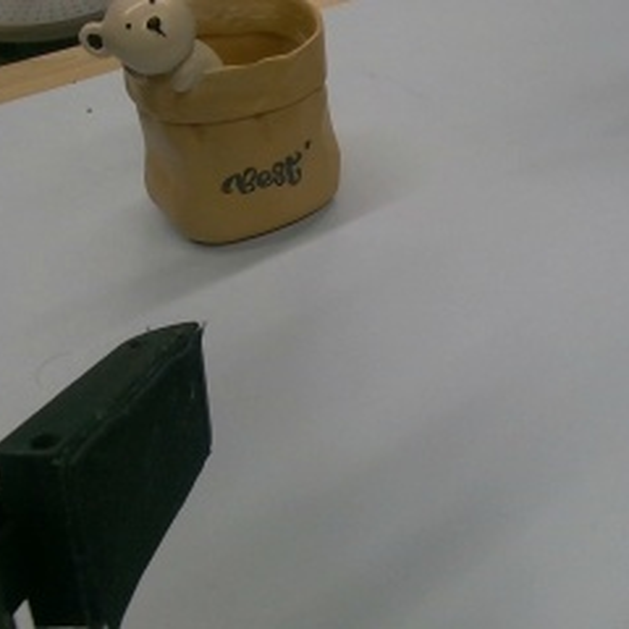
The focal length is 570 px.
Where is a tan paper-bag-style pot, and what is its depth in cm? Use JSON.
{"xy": [242, 169], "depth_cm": 22.0}
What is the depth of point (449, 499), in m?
0.177
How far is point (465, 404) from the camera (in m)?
0.198
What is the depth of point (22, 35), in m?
1.495
